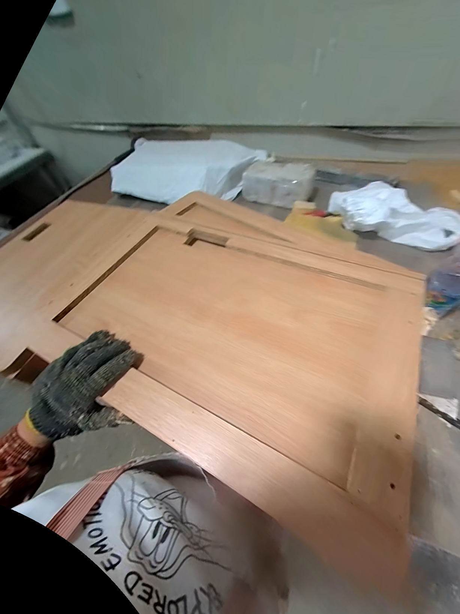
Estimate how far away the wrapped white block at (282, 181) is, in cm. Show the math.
Edge pixels: (241, 181), (313, 187)
True size ~ 25.5 cm
Size in pixels = sqrt((313 - 241)**2 + (187 - 181)**2) = 72 px
Focal length ~ 220 px
Depth = focal length * true size / size in pixels = 220 * 25.5 / 72 = 77.9 cm
